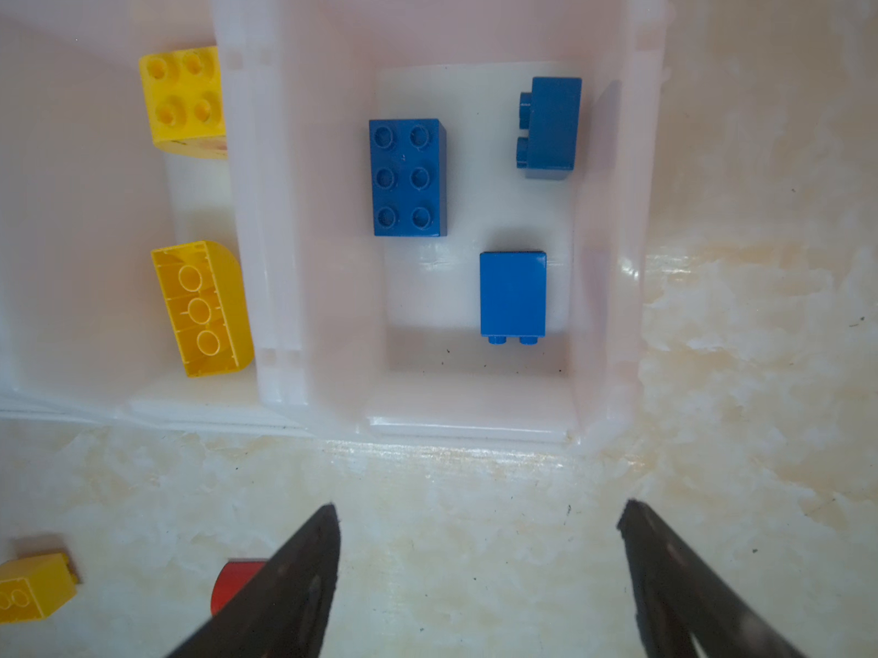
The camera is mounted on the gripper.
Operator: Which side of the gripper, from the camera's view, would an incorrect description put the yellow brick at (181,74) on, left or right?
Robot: Right
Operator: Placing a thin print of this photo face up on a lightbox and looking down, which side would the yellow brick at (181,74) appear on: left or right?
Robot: Left
